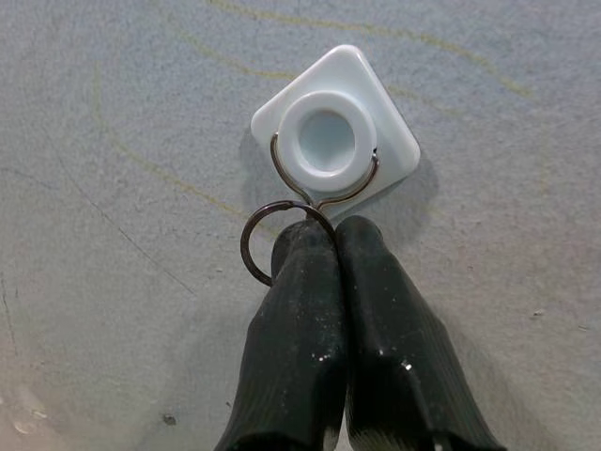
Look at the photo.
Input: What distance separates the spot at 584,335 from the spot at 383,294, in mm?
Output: around 79 millimetres
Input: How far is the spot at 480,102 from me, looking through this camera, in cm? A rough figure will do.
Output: around 10 centimetres
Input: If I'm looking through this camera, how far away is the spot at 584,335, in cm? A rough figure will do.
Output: around 11 centimetres
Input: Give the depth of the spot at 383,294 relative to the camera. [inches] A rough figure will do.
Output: around 3 inches
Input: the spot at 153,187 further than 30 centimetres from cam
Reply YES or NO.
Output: NO
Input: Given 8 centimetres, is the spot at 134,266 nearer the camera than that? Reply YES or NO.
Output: NO
